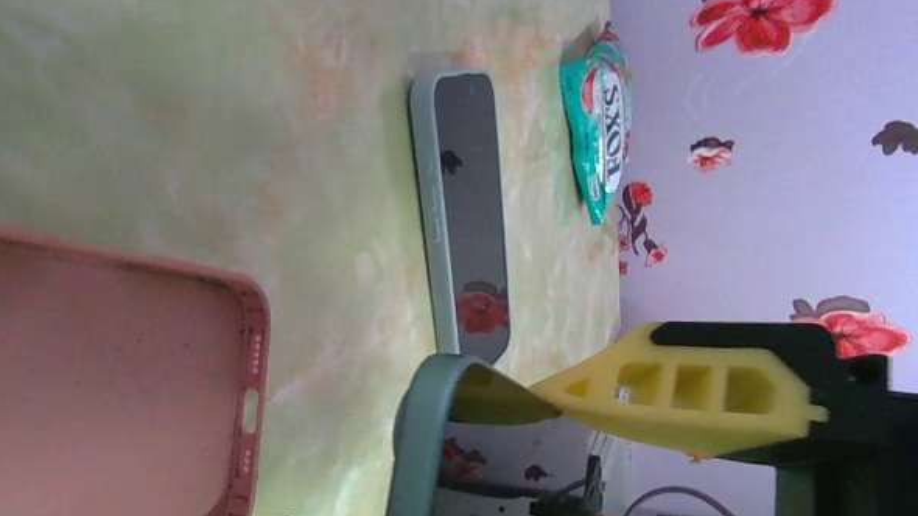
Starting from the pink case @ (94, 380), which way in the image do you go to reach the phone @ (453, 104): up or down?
up
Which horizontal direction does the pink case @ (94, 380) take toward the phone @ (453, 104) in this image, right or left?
right
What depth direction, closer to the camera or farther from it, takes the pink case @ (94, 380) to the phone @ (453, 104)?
farther
